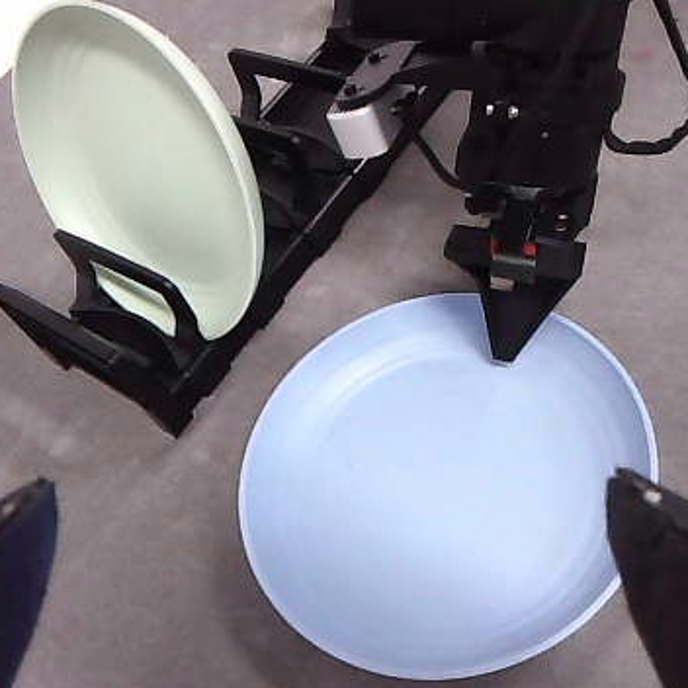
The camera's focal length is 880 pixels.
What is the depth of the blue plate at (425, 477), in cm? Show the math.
Physical size ≈ 16.8 cm
Opposite edges: (376, 671), (489, 360)
Size in the image = √((489 - 376)² + (671 - 360)²) = 331 px
Depth = focal length × physical size / size in the image = 880 × 16.8 / 331 = 44.7 cm
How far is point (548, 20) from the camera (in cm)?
33.1
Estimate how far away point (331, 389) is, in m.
0.483
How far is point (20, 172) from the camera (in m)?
0.708
